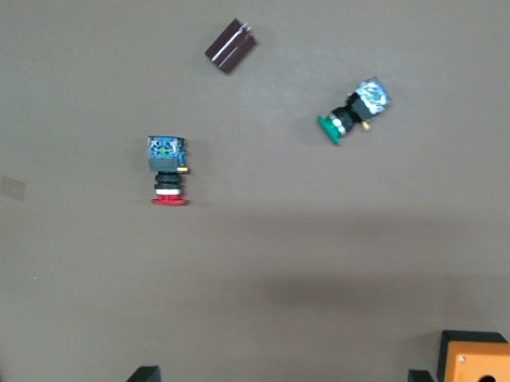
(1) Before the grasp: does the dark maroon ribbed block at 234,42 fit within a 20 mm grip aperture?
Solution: No
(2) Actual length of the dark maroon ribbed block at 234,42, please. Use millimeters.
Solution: 54 mm
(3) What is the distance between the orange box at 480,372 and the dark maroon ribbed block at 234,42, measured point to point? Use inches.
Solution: 18.1 in
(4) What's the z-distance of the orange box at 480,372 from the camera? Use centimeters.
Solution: 48.1 cm
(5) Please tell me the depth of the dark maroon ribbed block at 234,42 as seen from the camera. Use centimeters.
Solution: 44.9 cm
